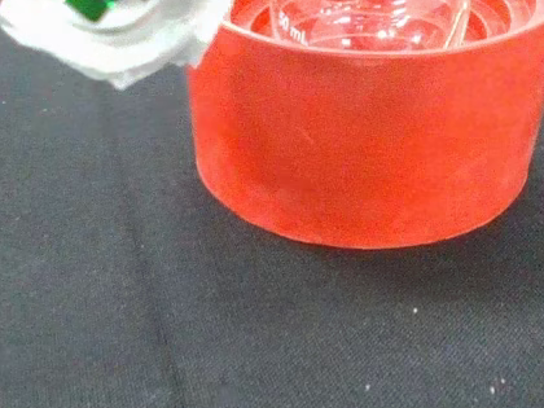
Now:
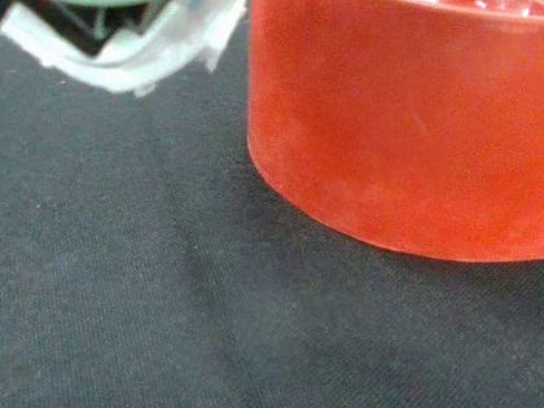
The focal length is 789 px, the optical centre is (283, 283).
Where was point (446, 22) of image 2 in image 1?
[316, 61]
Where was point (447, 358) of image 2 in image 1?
[332, 327]
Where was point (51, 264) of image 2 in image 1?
[24, 266]
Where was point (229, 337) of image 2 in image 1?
[160, 317]
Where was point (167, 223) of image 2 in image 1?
[120, 228]
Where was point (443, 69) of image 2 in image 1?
[317, 96]
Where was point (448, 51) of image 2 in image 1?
[319, 82]
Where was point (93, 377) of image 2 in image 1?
[50, 352]
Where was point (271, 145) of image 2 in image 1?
[206, 159]
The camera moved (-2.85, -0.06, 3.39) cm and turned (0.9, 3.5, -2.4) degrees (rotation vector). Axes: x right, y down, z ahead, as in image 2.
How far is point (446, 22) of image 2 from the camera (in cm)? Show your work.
Same point in image 1: (316, 61)
Lens distortion: small
With the camera's turn undone = (316, 61) rotated by (-0.9, -3.5, 2.4) degrees = (277, 75)
Shift in x = 277 - 446 = -169 px
Pixels from centre = 277 - 283 = -6 px
Depth = (focal length * move right - pixels from centre * move ahead) / shift = (789 * (-2.85) - (-6) * 3.39) / (-169) = (-2248.65 - (-20.34)) / (-169) = -2228.31 / (-169) = 13.2 cm
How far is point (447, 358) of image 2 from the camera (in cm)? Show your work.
Same point in image 1: (332, 327)
Lens distortion: small
With the camera's turn undone = (332, 327) rotated by (-0.9, -3.5, 2.4) degrees = (282, 340)
Shift in x = 282 - 447 = -165 px
Pixels from centre = 282 - 283 = -1 px
Depth = (focal length * move right - pixels from centre * move ahead) / shift = (789 * (-2.85) - (-1) * 3.39) / (-165) = (-2248.65 - (-3.39)) / (-165) = -2245.26 / (-165) = 13.6 cm
